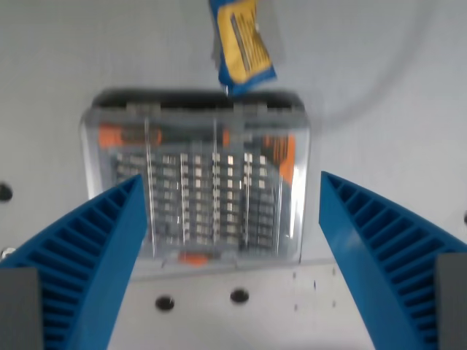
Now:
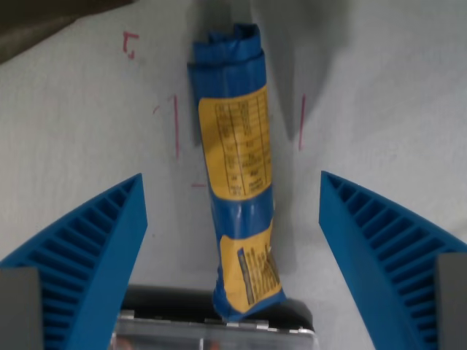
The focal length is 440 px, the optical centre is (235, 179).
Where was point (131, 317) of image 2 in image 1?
[158, 109]
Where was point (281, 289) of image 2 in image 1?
[271, 65]
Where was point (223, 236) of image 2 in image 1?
[219, 10]
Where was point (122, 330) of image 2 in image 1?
[152, 119]
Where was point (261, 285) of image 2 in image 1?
[253, 51]
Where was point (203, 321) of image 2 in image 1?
[215, 108]
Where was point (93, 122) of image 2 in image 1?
out of view
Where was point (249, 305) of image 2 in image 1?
[247, 73]
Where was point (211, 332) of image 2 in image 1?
[222, 114]
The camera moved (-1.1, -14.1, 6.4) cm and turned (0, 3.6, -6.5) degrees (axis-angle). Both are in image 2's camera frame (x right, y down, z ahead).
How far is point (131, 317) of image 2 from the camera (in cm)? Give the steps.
In image 1: (158, 109)
Lens distortion: small
Without the rotation = (158, 109) rotated by (0, -3.6, 6.5) degrees = (138, 98)
Parallax in y = 98 - 317 = -219 px
Pixels from centre = 98 - 179 = -81 px
Depth = (focal length * move down - pixels from centre * move ahead) / parallax = (440 * (-14.1) - (-81) * 6.4) / (-219) = (-6204 - (-518.4)) / (-219) = -5685.6 / (-219) = 26.0 cm
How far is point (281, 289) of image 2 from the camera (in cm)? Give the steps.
In image 1: (271, 65)
Lens distortion: small
Without the rotation = (271, 65) rotated by (0, -3.6, 6.5) degrees = (256, 69)
Parallax in y = 69 - 289 = -220 px
Pixels from centre = 69 - 179 = -110 px
Depth = (focal length * move down - pixels from centre * move ahead) / parallax = (440 * (-14.1) - (-110) * 6.4) / (-220) = (-6204 - (-704)) / (-220) = -5500 / (-220) = 25.0 cm
